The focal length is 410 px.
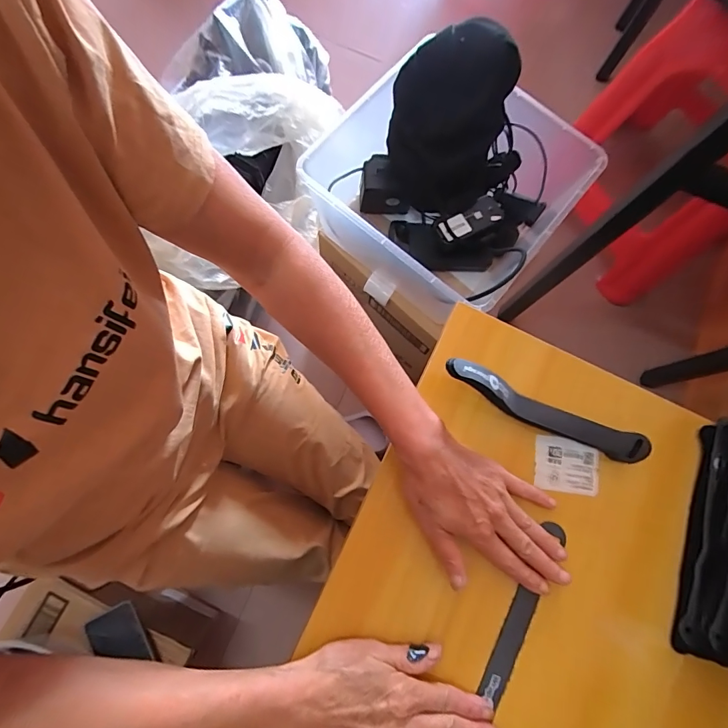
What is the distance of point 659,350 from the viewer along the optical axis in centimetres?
100.5

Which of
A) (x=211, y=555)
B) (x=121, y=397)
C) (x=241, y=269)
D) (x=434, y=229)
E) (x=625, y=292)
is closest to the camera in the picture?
(x=121, y=397)

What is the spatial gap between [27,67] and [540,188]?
640 millimetres

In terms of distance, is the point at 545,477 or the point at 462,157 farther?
the point at 462,157

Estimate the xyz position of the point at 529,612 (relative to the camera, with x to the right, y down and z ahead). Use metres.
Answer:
(0.141, 0.213, 0.351)

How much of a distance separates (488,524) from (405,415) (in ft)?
0.370

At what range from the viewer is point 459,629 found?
344 mm

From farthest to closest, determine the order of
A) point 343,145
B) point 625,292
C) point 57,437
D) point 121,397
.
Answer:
point 625,292 > point 343,145 > point 121,397 > point 57,437

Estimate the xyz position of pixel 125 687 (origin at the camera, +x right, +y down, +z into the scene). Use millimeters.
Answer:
(-166, 226, 274)

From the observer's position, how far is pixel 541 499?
36.5 centimetres

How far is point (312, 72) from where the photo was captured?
772 millimetres

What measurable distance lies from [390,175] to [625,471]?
1.559 feet

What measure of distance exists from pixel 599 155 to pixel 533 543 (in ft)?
1.647

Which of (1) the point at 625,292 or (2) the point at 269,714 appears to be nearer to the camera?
(2) the point at 269,714

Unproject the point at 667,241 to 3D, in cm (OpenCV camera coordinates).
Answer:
(59.6, -24.2, 83.8)

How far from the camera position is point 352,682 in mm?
296

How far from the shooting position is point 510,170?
63.7 centimetres

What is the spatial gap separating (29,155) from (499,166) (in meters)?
0.615

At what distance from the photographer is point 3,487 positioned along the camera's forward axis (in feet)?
0.709

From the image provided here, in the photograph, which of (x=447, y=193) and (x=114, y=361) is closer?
(x=114, y=361)

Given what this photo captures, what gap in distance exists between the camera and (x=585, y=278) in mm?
1018

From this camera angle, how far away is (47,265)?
0.192 m

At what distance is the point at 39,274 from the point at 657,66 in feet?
3.096
